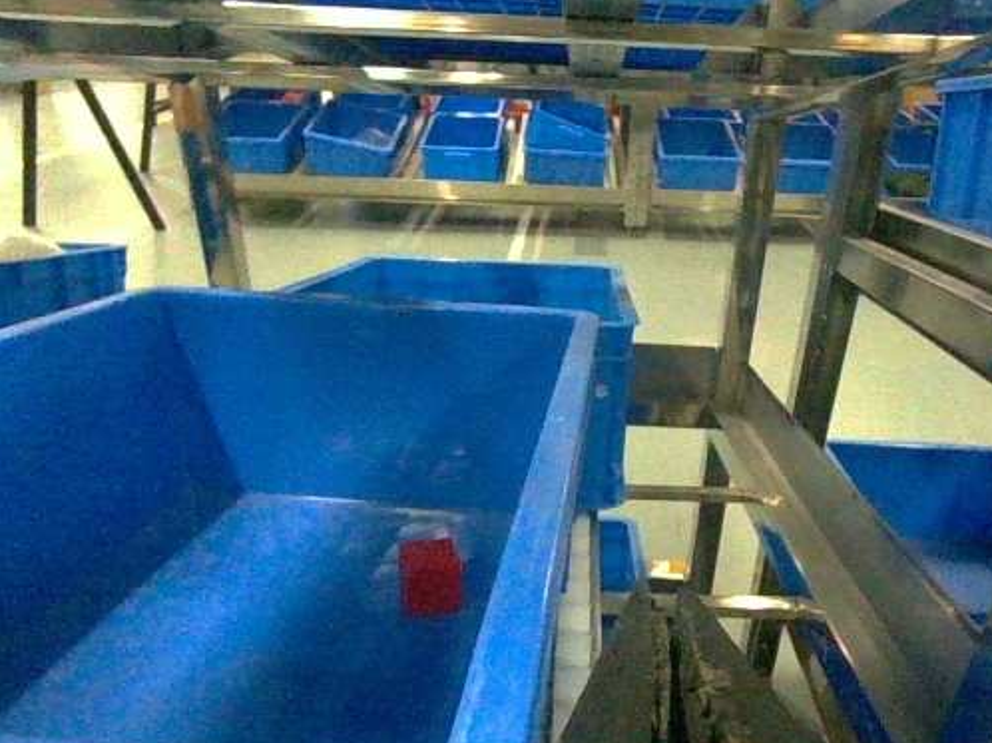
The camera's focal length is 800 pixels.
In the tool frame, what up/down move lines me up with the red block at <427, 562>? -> down 25.8 cm
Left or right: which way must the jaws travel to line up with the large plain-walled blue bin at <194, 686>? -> left
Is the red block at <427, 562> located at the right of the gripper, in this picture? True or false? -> false
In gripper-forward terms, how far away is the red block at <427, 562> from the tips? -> 31.7 cm
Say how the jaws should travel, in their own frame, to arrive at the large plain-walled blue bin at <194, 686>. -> left 23.6 cm / down 28.1 cm / forward 23.4 cm
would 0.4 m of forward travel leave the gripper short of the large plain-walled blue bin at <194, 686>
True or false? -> false
